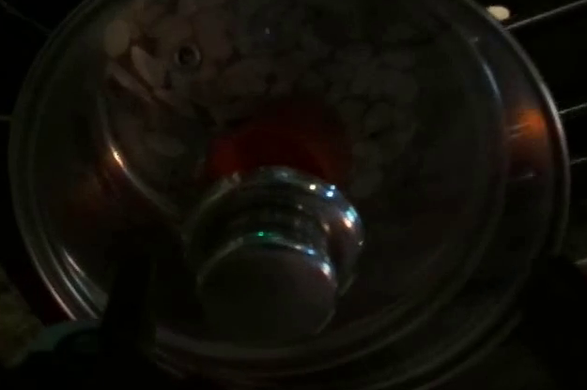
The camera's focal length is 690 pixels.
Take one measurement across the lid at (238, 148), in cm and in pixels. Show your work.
Actual span ≈ 17.5 cm
Edge pixels: (11, 148), (506, 148)
Span in pixels = 506 - 11 = 495 px
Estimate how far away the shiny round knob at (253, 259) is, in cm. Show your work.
Actual span ≈ 5.5 cm
Edge pixels: (195, 274), (363, 234)
Span in pixels = sqrt((363 - 195)^2 + (274 - 234)^2) = 173 px
Distance = focal length * actual span / span in pixels = 690 * 5.5 / 173 = 21.9 cm
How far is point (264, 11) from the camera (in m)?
0.293
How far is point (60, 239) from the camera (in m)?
0.279
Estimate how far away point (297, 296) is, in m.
0.207
